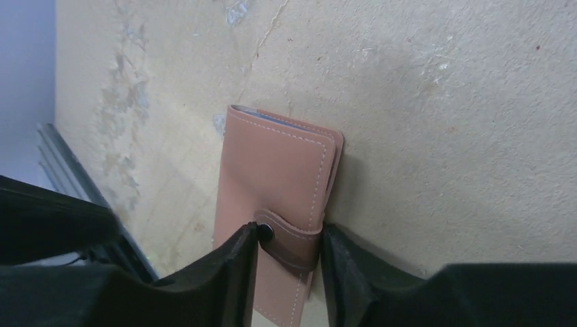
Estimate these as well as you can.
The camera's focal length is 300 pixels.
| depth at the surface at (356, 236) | 15.0 centimeters |
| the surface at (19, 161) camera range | 46.7 centimeters |
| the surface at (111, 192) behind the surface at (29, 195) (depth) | 22.9 centimeters |
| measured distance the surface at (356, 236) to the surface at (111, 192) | 30.6 centimeters |
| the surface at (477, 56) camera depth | 10.9 centimeters |
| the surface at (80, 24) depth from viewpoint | 33.2 centimeters |
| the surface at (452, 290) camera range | 3.5 centimeters |
